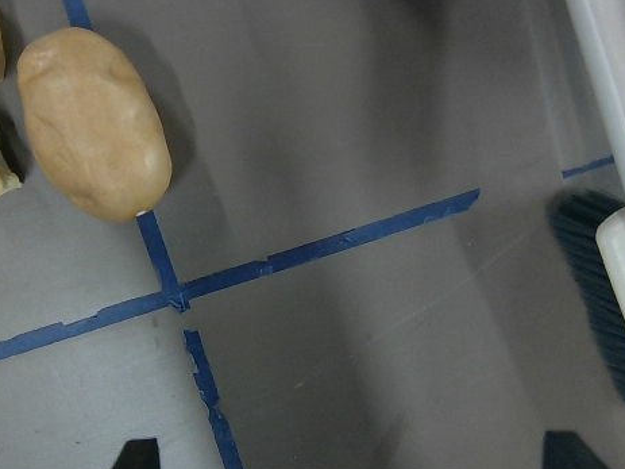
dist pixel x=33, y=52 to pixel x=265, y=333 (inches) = 7.4
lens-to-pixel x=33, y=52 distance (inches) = 11.0
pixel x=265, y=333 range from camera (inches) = 14.1
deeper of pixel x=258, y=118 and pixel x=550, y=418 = pixel x=550, y=418
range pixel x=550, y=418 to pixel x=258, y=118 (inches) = 10.0
